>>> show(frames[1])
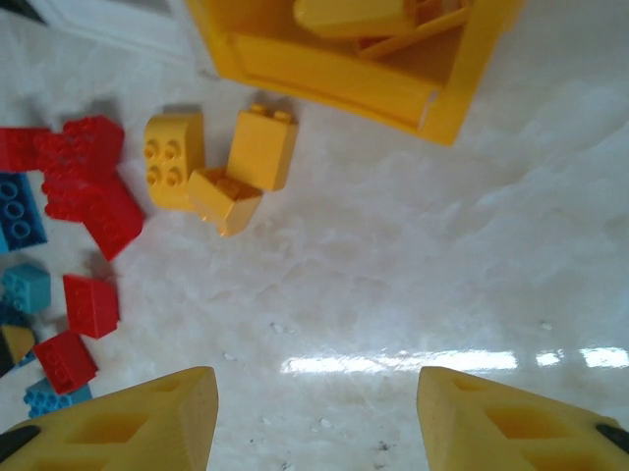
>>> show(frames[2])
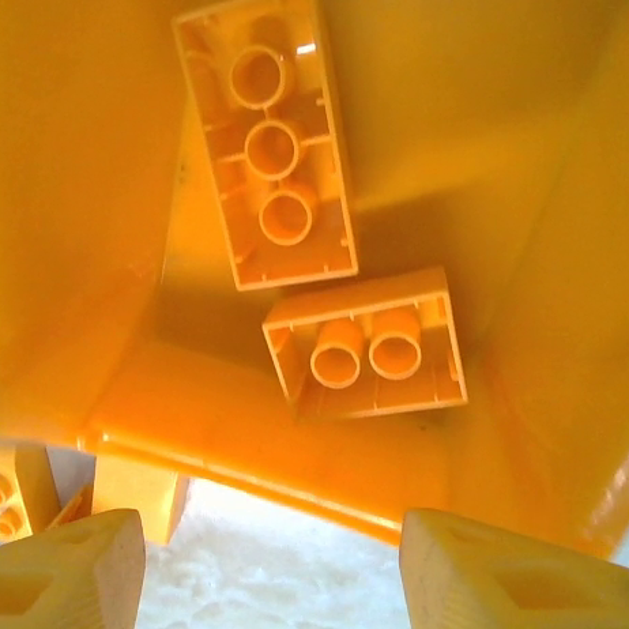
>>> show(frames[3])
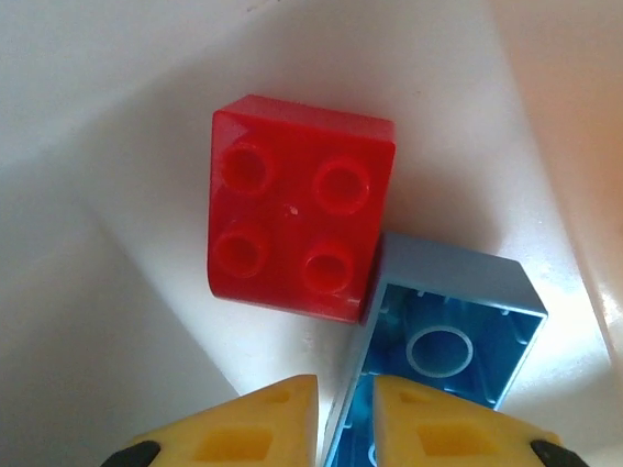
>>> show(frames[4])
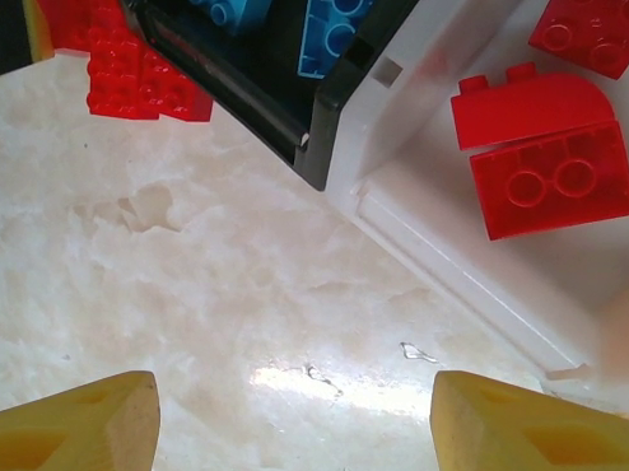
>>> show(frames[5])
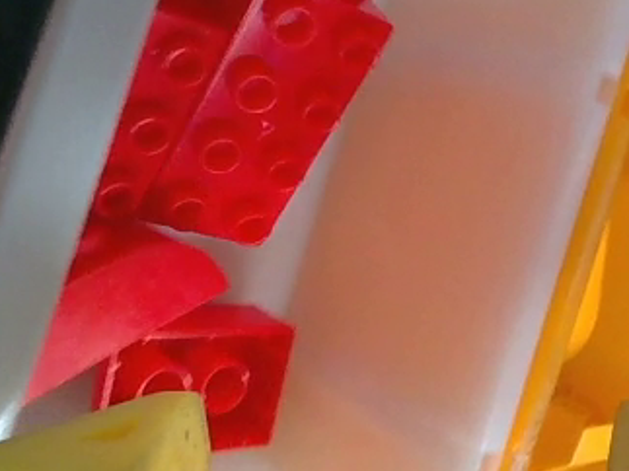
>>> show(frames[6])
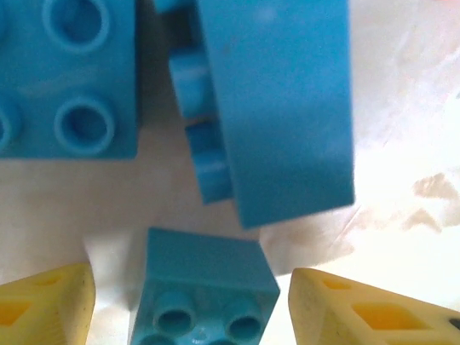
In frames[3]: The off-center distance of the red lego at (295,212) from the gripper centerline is 0.9 cm to the left.
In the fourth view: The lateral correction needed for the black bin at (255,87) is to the left.
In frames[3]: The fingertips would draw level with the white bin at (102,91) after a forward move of 2.8 cm.
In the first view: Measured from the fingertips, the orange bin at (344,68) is 12.6 cm away.
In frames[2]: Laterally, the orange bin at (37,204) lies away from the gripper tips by 4.4 cm to the left.
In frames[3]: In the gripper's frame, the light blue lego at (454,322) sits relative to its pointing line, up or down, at 1.8 cm up.
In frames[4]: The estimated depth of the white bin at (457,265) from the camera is 17.4 cm.
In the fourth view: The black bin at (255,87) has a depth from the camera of 19.6 cm.
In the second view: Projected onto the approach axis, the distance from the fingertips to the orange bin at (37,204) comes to 3.3 cm.
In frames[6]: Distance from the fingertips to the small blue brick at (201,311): 1.8 cm.
